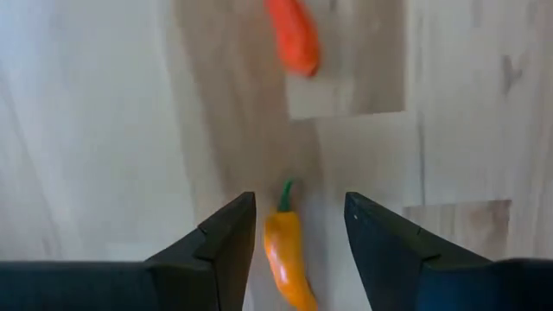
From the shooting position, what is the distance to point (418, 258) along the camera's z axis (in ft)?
0.197

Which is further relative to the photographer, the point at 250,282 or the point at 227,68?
the point at 250,282

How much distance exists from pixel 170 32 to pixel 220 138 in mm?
43

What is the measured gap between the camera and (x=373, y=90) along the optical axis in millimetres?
105

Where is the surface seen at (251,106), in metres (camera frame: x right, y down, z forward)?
(-0.011, -0.020, 0.109)

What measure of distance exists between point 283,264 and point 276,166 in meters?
0.039

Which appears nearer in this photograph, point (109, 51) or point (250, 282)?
point (109, 51)

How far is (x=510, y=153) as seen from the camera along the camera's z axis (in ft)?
0.358

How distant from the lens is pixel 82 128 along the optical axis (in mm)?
113

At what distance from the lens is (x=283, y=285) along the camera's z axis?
0.371 ft

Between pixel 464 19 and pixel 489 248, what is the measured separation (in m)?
0.094

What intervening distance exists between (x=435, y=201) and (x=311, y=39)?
0.082m

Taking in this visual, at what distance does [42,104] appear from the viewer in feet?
0.365

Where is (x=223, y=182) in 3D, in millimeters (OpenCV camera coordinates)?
(-23, 10, 117)

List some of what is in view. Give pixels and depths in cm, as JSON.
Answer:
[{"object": "orange pepper", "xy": [285, 256], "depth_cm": 11.1}, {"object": "red-orange pepper", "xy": [294, 34], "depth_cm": 9.7}]

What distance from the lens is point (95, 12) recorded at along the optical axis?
102 mm

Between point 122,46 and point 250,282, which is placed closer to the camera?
point 122,46

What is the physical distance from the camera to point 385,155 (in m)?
0.111
